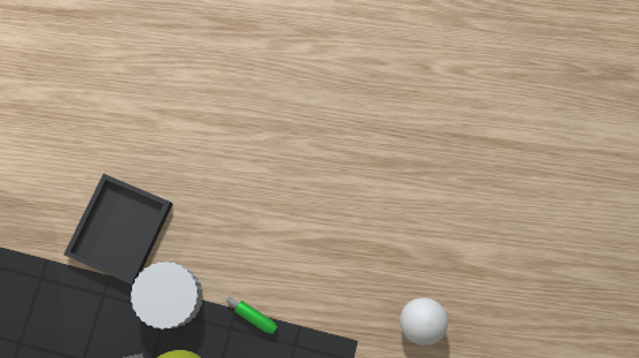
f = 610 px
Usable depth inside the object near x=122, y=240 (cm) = 0.8 centimeters
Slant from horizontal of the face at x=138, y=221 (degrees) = 0°
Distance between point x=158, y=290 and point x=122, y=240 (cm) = 6.6 centimeters
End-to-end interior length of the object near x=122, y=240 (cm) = 7.1 centimeters
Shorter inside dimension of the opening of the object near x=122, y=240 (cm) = 5.7 centimeters
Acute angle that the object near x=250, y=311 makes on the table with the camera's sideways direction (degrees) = 32°
